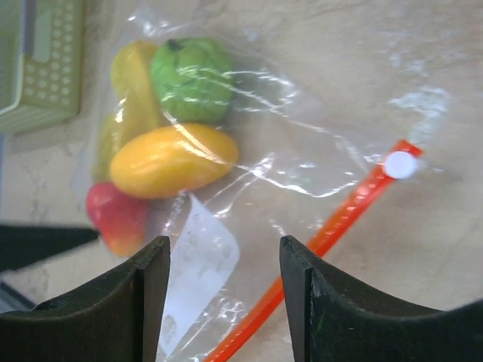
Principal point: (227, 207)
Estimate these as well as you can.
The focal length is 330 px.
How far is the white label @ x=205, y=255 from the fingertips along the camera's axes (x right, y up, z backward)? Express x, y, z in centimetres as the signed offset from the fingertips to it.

[-1.5, -2.1, -10.4]

